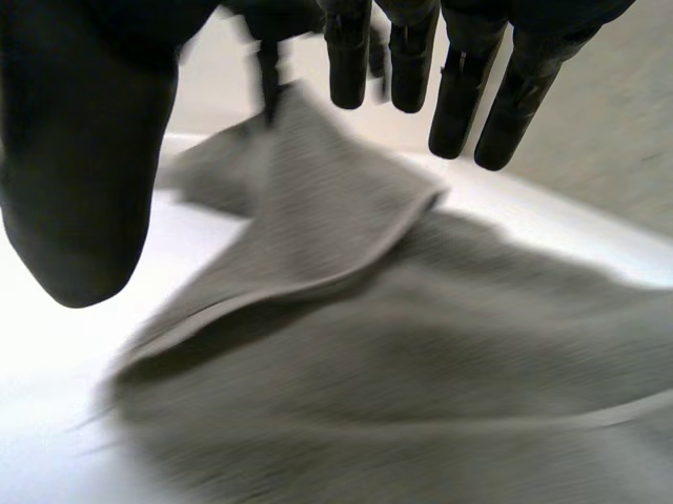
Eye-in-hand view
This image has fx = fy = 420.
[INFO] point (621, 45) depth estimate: 62.4cm
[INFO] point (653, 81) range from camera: 59.1cm
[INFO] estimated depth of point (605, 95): 64.8cm
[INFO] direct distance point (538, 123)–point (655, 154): 20.0cm
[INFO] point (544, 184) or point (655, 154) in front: point (655, 154)
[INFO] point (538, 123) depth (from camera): 74.4cm
